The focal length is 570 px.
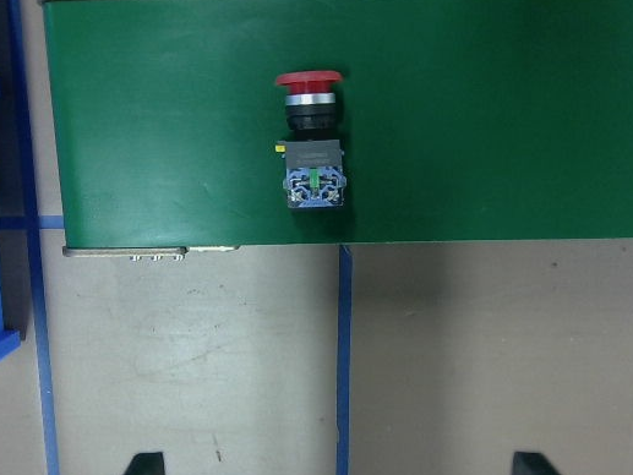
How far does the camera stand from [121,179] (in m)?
0.357

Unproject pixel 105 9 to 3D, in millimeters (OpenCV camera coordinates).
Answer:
(-126, -137, 341)

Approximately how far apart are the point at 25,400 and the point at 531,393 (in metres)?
0.411

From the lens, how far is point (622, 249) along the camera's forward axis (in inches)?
17.41

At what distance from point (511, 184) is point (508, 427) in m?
0.217

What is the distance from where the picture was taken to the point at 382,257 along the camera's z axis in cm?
43.9

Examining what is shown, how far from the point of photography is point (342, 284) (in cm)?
44.2

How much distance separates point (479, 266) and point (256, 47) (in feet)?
0.763

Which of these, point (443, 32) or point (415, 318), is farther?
point (415, 318)

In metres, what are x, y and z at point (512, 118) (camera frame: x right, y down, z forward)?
(0.121, -0.074, 0.358)

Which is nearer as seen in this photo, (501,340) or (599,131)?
(599,131)

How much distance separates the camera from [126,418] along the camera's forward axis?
454mm

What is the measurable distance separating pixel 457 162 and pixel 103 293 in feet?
0.923

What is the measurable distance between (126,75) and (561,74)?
0.870 feet

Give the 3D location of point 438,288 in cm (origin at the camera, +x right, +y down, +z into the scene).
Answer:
(9.5, 4.0, 44.4)

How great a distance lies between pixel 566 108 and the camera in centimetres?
35.8

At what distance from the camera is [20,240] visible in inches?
16.95

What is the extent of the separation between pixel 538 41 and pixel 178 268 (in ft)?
0.960

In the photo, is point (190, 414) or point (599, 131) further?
point (190, 414)

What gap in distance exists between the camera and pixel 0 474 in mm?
459

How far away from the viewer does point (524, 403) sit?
0.460 metres
